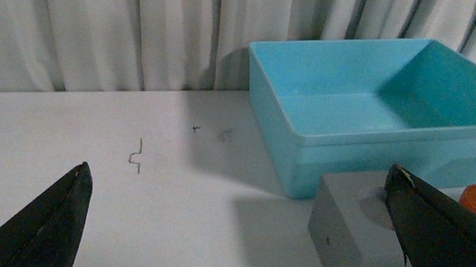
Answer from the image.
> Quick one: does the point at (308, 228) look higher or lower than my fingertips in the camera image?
lower
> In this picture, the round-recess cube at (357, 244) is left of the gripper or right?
right
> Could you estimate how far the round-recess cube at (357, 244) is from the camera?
11.2 inches
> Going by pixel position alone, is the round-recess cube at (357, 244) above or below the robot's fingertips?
below
